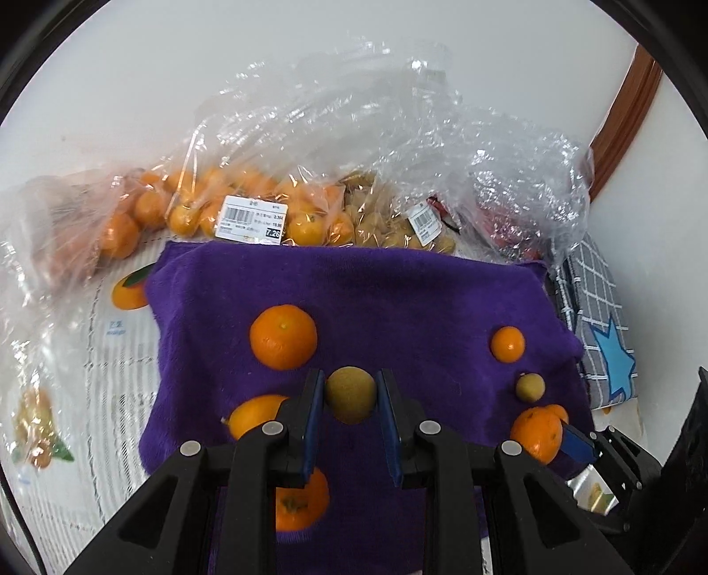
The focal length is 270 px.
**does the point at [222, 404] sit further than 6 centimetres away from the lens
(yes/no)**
yes

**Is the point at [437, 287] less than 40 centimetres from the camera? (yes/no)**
yes

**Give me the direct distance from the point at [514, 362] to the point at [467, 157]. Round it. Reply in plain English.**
The segment joining the point at [514, 362] and the point at [467, 157] has a length of 22 centimetres.

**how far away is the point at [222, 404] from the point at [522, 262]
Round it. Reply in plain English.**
The point at [522, 262] and the point at [222, 404] sit about 32 centimetres from each other.

